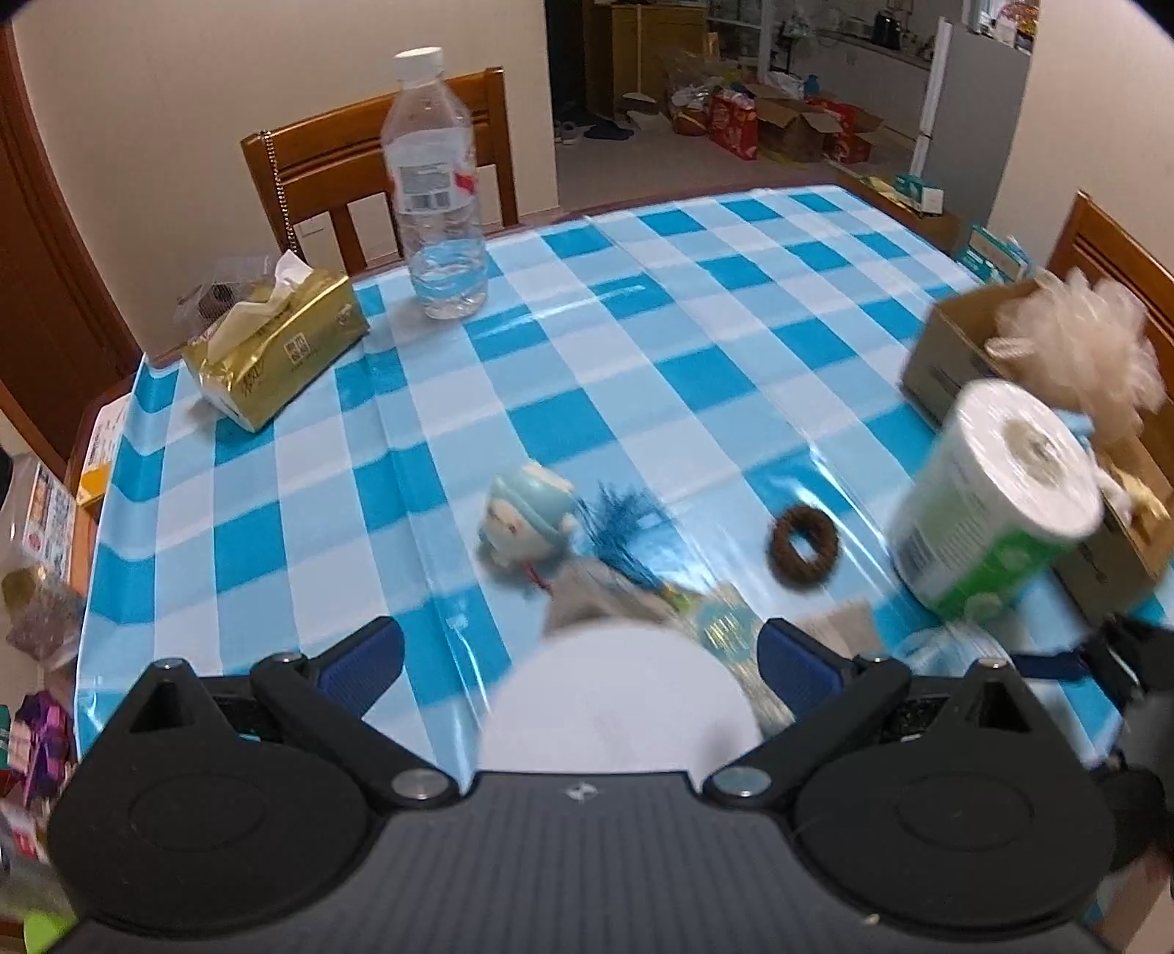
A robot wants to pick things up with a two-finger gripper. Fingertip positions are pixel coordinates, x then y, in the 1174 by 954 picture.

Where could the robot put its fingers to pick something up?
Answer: [[792, 500], [814, 599]]

